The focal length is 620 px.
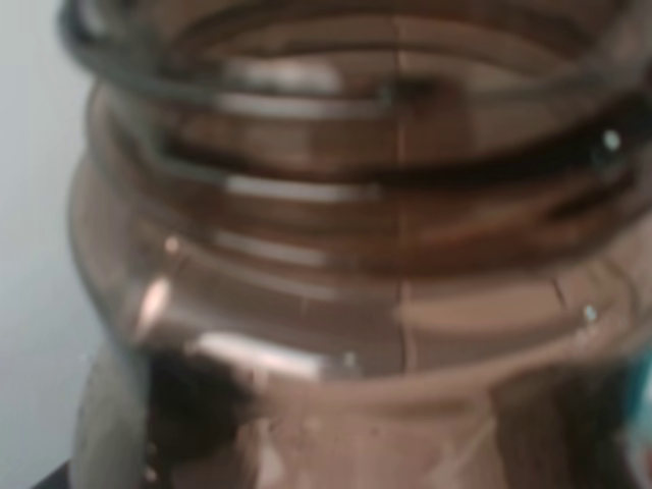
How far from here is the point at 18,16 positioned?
1.273 feet

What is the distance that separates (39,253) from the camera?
1.168 feet
